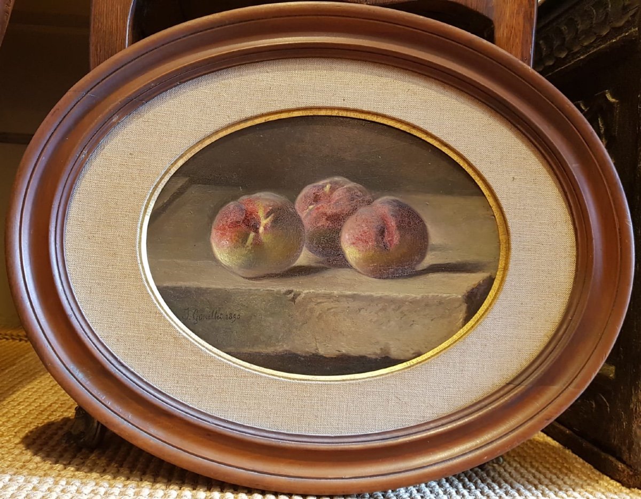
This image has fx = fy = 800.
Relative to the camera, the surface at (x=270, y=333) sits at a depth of 66.7 centimeters.
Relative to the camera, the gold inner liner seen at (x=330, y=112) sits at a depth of 66.9 centimeters.
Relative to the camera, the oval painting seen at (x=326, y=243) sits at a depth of 67.2 centimeters.
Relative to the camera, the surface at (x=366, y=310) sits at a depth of 67.1 centimeters.
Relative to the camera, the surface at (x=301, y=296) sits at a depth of 67.0 centimeters.
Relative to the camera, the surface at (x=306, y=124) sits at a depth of 67.2 centimeters.
